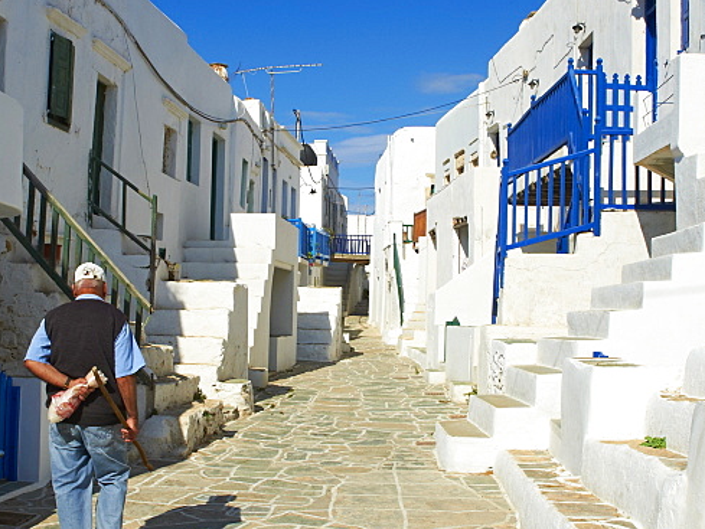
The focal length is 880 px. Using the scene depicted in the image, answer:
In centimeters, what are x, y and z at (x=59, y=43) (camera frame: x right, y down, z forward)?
(-369, -277, 1108)

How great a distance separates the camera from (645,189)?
439 inches

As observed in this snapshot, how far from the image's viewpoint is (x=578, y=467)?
5.67 m

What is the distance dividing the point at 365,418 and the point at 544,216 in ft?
18.7

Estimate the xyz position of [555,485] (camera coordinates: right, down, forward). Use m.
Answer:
(1.26, 1.37, 5.50)

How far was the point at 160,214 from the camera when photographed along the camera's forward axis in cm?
1367

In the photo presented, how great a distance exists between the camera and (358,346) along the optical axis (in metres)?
23.2

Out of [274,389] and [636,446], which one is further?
[274,389]

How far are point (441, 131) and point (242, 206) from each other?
8.23 m

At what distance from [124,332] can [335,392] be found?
841 centimetres

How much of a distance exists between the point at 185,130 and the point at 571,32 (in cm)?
690

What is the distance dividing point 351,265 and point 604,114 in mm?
30966

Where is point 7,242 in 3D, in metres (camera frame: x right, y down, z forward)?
(-3.35, -0.21, 8.50)

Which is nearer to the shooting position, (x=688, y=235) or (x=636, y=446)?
(x=636, y=446)

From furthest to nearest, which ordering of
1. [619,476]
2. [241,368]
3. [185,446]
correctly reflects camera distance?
[241,368], [185,446], [619,476]

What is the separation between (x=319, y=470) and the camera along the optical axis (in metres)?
7.42

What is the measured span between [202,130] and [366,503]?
12192mm

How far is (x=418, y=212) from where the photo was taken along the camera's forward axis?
2564 cm

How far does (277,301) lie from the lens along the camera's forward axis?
611 inches

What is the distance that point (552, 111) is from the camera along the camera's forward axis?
1090cm

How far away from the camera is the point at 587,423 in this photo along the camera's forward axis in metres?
5.48

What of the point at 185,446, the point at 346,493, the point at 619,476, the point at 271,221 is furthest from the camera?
the point at 271,221

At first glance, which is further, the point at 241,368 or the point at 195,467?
the point at 241,368
